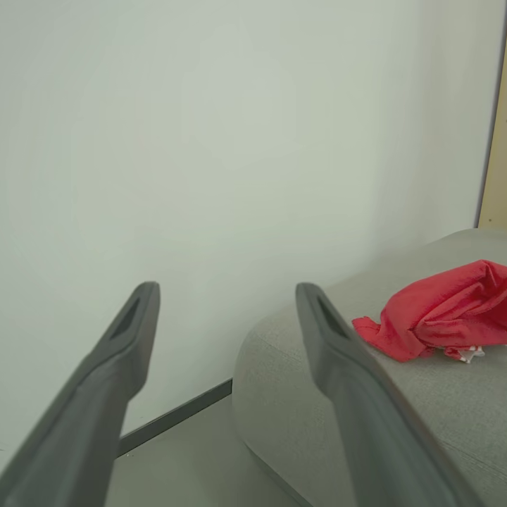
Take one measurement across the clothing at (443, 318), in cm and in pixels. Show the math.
Real size ≈ 11.3 cm
Opposite edges: (430, 276), (456, 359)
Size in the image = √((456 − 430)² + (359 − 276)²) = 87 px
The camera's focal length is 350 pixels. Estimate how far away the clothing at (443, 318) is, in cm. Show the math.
Distance from the camera = focal length × real size ÷ size in the image = 350 × 11.3 ÷ 87 = 45.5 cm
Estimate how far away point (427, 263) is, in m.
0.84
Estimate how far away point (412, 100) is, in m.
1.24
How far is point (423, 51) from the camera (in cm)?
119.8
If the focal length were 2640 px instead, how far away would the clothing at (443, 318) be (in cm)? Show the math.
Distance from the camera = focal length × real size ÷ size in the image = 2640 × 11.3 ÷ 87 = 342.9 cm
